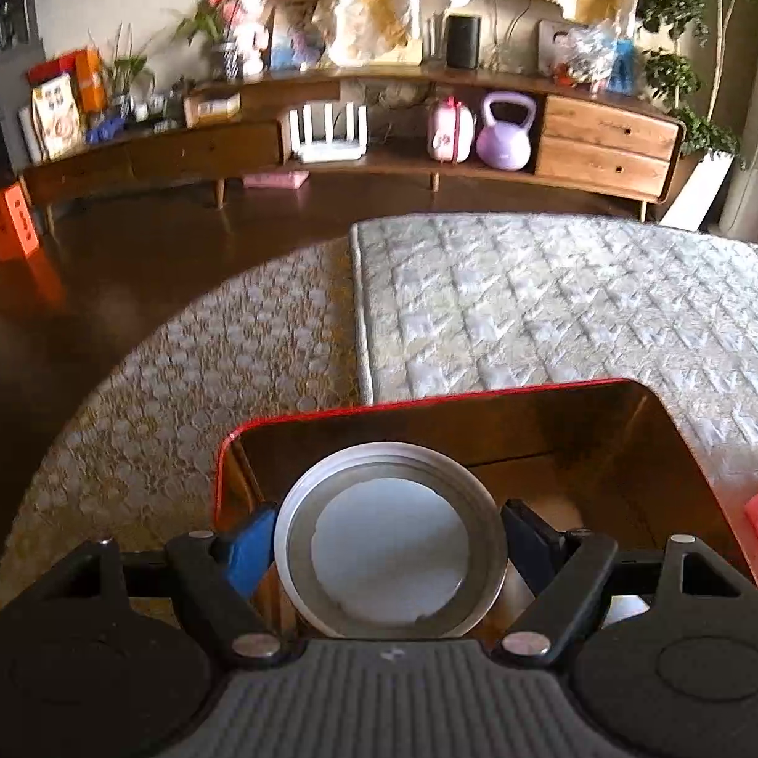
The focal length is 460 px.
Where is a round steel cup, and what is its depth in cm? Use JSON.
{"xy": [391, 543], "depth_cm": 13.3}
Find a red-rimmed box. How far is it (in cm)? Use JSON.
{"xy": [674, 432], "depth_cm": 16.6}
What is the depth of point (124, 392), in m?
0.266
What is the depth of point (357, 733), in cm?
4.5
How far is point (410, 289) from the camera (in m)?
0.319
